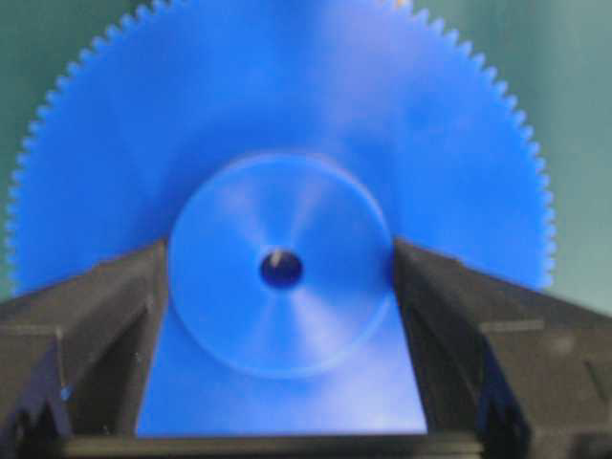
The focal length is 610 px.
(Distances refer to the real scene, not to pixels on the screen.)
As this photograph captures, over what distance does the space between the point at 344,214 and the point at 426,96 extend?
44mm

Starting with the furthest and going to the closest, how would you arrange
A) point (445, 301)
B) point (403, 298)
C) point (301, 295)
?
point (301, 295) > point (403, 298) > point (445, 301)

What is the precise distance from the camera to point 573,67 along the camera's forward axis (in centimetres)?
23.5

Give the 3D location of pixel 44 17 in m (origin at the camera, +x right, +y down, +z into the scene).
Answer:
(-0.098, -0.081, 0.236)

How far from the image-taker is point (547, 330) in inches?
3.74

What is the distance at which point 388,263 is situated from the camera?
0.535 feet

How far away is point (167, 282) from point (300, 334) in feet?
0.130

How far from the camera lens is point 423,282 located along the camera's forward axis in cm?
12.9

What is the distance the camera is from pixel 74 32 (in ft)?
0.777

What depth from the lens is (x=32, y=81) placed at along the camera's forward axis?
9.56 inches

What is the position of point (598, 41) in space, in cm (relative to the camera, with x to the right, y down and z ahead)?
(11.6, -7.1, 23.2)

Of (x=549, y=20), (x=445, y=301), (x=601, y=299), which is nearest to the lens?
(x=445, y=301)

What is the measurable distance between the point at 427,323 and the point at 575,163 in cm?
15.3

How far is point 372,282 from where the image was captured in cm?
16.7

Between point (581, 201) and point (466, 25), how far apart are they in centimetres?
8.7

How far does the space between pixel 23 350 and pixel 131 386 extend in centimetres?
4.4

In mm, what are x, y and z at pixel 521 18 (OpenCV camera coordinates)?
(86, -79, 230)

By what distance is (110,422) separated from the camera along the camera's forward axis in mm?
125

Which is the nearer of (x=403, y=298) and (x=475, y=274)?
(x=475, y=274)

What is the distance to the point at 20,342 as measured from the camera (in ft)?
0.311

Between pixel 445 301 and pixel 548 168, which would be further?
pixel 548 168

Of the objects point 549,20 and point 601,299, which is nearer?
point 549,20

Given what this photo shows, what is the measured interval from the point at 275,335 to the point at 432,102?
0.263 ft
